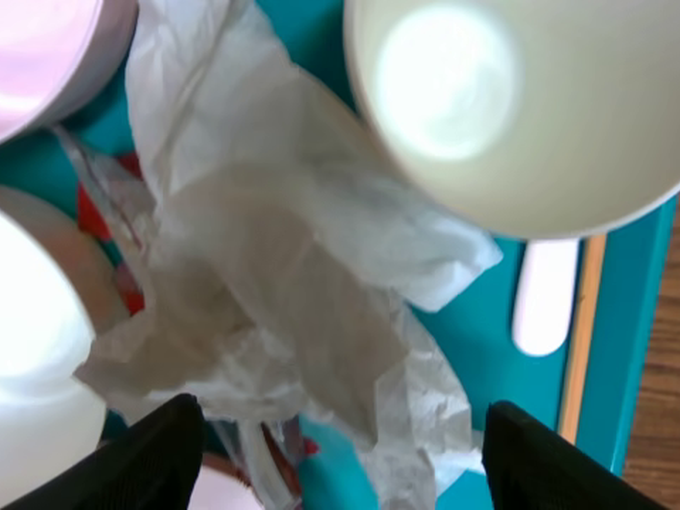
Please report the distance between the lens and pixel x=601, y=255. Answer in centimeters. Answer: 17.1 cm
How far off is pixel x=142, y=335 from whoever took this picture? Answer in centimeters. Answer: 12.3 cm
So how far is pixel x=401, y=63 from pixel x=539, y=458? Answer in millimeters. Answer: 132 mm
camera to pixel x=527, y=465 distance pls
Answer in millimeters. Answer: 74 mm
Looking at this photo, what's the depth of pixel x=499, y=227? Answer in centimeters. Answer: 8.8 cm
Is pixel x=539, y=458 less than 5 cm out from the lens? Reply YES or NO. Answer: NO
